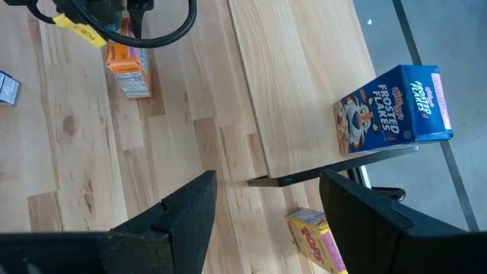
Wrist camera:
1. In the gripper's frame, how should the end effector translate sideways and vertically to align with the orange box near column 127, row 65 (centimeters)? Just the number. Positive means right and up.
[-16.9, 3.1]
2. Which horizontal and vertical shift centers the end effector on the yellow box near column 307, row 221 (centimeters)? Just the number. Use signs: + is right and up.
[7.8, -19.4]
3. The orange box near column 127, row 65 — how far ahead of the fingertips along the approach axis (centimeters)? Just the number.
23.8
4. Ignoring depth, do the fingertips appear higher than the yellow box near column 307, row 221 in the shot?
yes
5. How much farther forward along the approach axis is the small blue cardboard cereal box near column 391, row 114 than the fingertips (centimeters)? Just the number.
14.0
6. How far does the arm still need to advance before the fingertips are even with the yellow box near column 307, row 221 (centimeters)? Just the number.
20.7
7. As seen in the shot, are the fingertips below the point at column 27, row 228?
no
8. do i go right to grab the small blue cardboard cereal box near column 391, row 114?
yes
